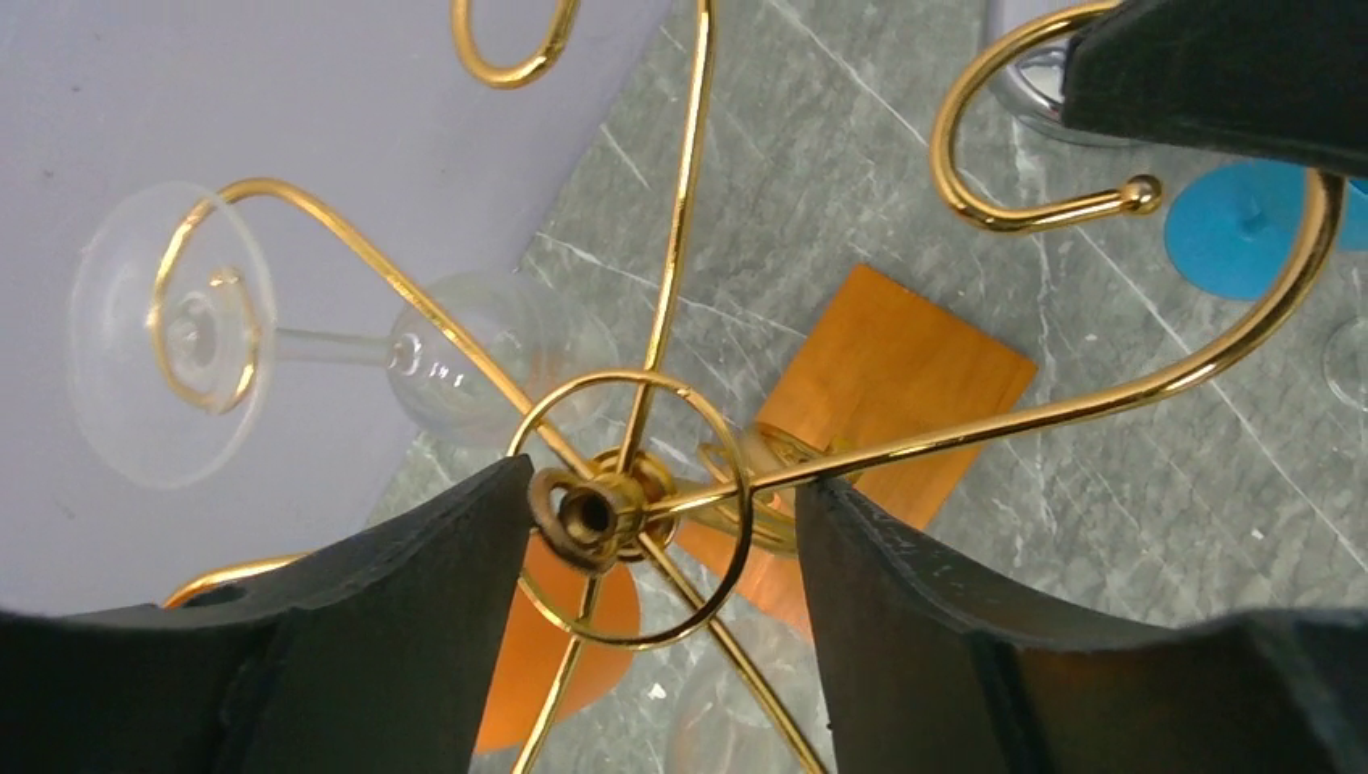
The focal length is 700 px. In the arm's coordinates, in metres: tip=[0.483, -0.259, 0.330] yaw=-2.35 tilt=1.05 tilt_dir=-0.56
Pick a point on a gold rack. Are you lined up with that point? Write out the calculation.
Gold rack: at (610, 524)
Spot straight below the gripper: (653, 472)
Error right in the image ≈ -0.005 m
Error up in the image ≈ -0.011 m
Image right, in the arm's axes = (cos(yaw), sin(yaw)) = (cos(-2.35), sin(-2.35)) = (-0.703, -0.711)
Image up, in the arm's axes = (-sin(yaw), cos(yaw)) = (0.711, -0.703)
Move = error right × image right + error up × image up = -0.005 × (-0.703, -0.711) + (-0.011) × (0.711, -0.703) = (-0.004, 0.011) m
Goal = tip + move = (0.483, -0.259) + (-0.004, 0.011) = (0.479, -0.248) m
Length of the move = √((-0.004)² + 0.011²) = 0.012 m
Lined up (within 0.02 m)? 0.012 < 0.02, so yes
